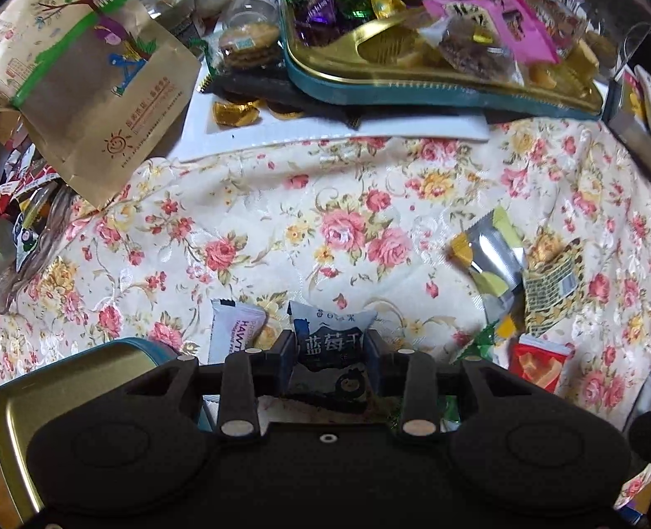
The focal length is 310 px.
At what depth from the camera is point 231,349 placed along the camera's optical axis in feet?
0.542

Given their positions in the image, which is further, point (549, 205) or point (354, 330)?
point (549, 205)

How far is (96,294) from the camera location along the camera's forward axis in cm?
18.9

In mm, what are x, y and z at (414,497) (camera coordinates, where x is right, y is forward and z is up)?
(15, 41, -41)

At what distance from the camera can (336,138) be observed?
187mm

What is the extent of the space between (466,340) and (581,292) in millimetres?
99

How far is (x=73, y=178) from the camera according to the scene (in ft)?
0.574

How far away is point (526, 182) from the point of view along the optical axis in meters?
0.186

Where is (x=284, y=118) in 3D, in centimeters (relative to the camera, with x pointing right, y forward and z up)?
(-3.0, 20.2, 10.5)

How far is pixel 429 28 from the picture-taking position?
13.1cm

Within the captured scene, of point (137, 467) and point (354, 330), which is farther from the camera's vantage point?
point (354, 330)

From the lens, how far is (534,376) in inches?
5.73

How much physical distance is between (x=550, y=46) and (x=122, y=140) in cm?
35.1

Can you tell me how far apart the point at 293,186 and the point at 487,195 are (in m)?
0.132

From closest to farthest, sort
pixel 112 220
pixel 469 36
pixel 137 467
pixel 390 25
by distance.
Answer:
pixel 137 467, pixel 469 36, pixel 390 25, pixel 112 220

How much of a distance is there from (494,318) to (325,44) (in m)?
0.192

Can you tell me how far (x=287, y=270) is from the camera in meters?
0.186

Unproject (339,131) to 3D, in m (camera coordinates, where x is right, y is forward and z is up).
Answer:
(0.009, 0.187, 0.086)

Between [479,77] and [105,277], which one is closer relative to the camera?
[479,77]

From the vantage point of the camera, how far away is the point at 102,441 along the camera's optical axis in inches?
1.76

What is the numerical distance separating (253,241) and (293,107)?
0.328ft

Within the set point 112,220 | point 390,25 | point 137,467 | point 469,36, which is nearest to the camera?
point 137,467

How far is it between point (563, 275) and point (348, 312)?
137 millimetres
